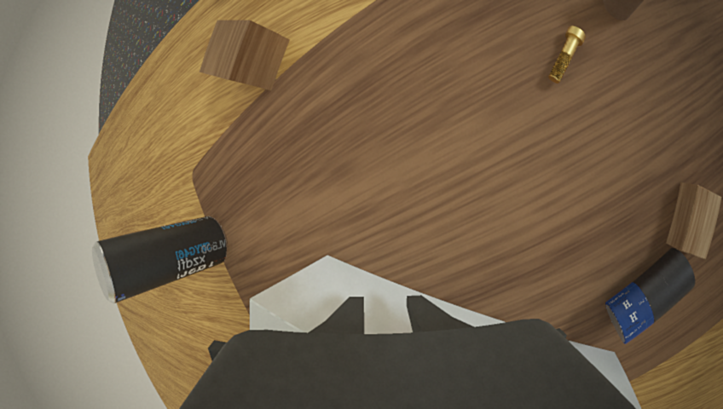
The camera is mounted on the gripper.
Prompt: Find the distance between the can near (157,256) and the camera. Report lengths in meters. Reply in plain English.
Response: It's 0.183 m away.

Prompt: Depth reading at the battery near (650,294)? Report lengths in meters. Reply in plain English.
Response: Its depth is about 0.092 m.

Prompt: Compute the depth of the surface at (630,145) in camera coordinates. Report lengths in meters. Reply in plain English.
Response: 0.111 m or so.

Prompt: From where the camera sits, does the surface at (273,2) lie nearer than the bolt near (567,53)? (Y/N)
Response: N

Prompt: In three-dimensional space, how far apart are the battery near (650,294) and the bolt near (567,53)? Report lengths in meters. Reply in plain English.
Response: It comes to 0.150 m.

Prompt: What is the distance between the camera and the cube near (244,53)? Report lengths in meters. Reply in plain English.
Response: The depth is 0.168 m.

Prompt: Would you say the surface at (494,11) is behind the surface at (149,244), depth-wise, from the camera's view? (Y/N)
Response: N

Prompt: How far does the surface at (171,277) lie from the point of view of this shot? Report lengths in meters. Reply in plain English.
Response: 0.199 m from the camera.

